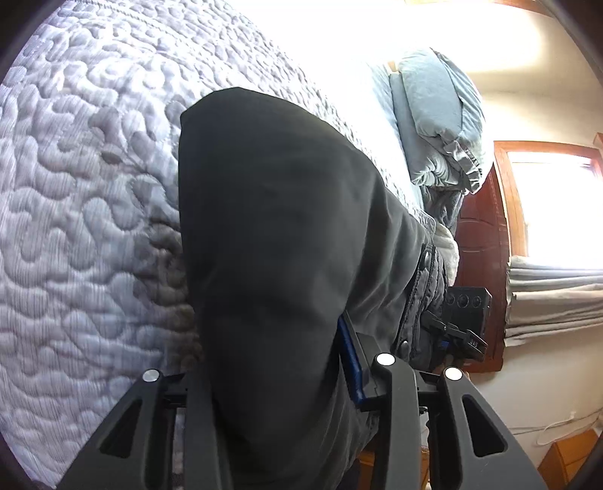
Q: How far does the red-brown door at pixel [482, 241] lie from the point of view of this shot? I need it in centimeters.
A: About 116.2cm
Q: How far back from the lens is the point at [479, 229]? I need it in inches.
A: About 46.6in
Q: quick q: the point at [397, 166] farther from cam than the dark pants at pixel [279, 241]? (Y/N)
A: Y
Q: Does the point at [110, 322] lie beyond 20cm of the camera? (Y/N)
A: N
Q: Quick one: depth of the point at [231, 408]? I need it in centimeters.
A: About 6.4cm
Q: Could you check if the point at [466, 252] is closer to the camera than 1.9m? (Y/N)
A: Y
